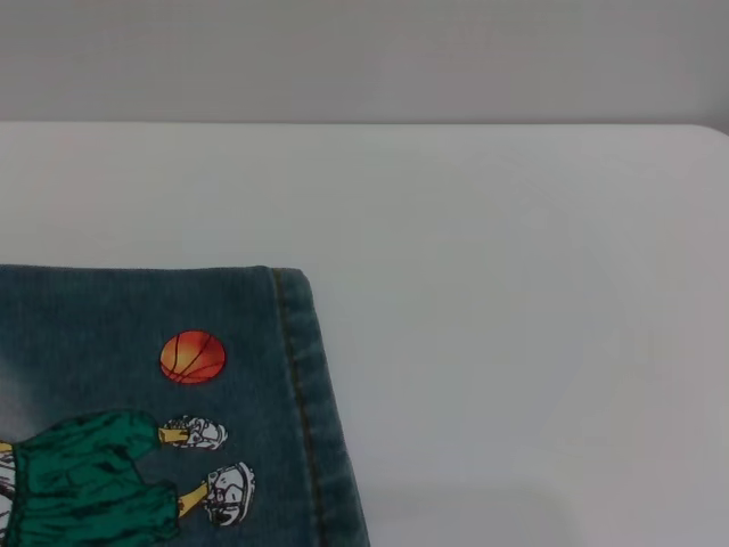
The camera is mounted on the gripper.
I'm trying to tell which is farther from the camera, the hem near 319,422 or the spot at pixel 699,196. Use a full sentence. Of the two, the hem near 319,422 and the spot at pixel 699,196, the farther is the spot at pixel 699,196.
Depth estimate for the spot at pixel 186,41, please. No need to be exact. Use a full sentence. The depth at the spot at pixel 186,41 is 38 cm.
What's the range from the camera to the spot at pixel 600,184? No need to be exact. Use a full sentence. The spot at pixel 600,184 has a depth from the camera of 43 cm.
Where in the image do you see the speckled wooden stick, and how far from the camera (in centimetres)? No speckled wooden stick in view, so I can't say.
